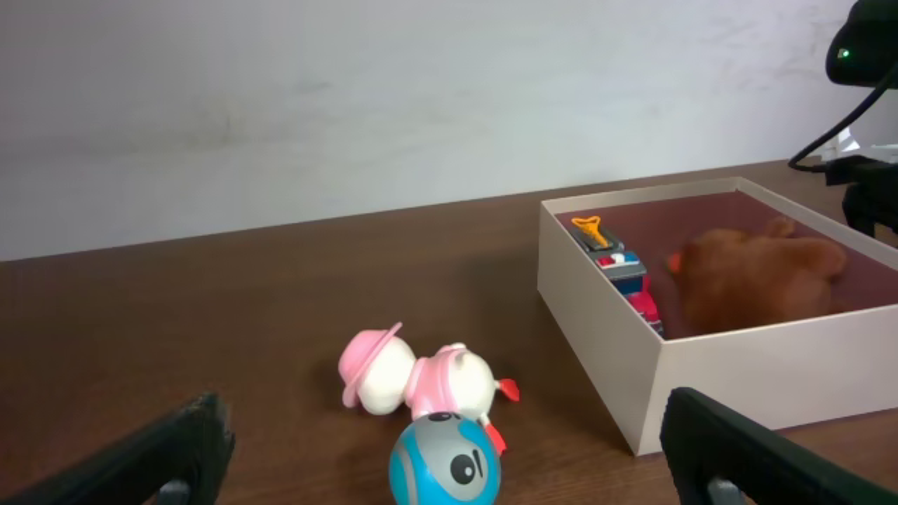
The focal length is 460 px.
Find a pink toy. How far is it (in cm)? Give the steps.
Location: (444, 383)
Opposite edges: (341, 355), (491, 400)
Size in the image = √((491 − 341)² + (400 − 355)²) = 157 px
True size ≈ 10.4 cm
Distance = focal length × true size / size in the image = 460 × 10.4 / 157 = 30.5 cm
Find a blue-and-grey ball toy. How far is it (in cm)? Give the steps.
Location: (444, 458)
Opposite edges: (390, 458), (498, 458)
Size in the image = 498 − 390 = 108 px
True size ≈ 5.5 cm
Distance = focal length × true size / size in the image = 460 × 5.5 / 108 = 23.4 cm
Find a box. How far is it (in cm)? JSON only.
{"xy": [800, 372], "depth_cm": 25.6}
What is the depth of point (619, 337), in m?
0.276
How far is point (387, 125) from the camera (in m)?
0.581
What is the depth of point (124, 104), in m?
0.516
